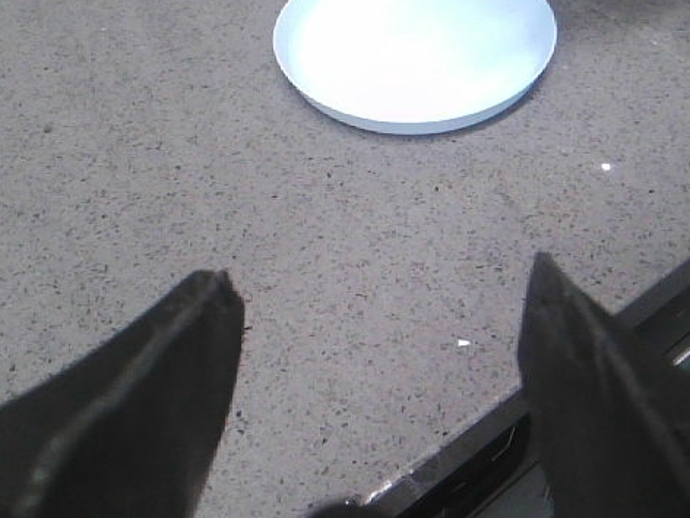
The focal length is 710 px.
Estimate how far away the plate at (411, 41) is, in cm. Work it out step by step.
Actual size ~ 17.9 cm
Opposite edges: (274, 43), (554, 43)
Size in the image = 554 - 274 = 280 px
Distance from the camera = focal length * actual size / size in the image = 710 * 17.9 / 280 = 45.4 cm
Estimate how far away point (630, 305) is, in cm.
34.2
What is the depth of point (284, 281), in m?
0.360
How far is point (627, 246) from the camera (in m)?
0.363
